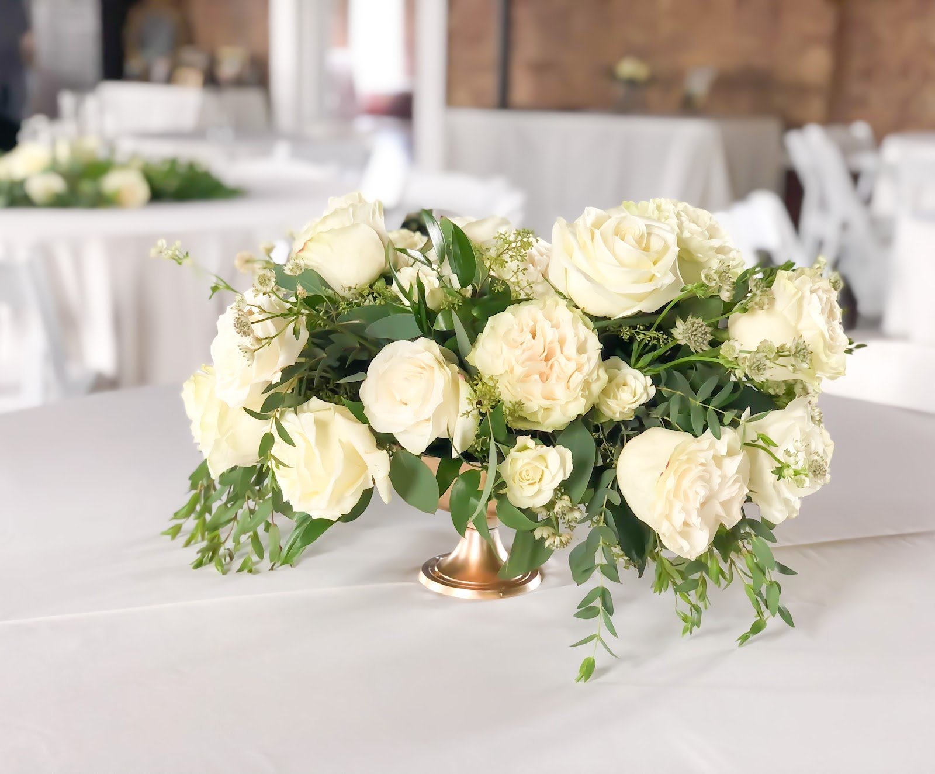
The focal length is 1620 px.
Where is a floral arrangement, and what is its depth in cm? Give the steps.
Position in the image: (520, 396)
Opposite edges: (188, 386), (819, 414)
Apparent size = √((819 - 188)² + (414 - 386)²) = 632 px
True size ≈ 46.3 cm
Depth = focal length · true size / apparent size = 1620 · 46.3 / 632 = 118.7 cm
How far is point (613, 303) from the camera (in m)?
1.16
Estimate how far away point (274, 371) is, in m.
1.18
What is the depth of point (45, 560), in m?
1.38
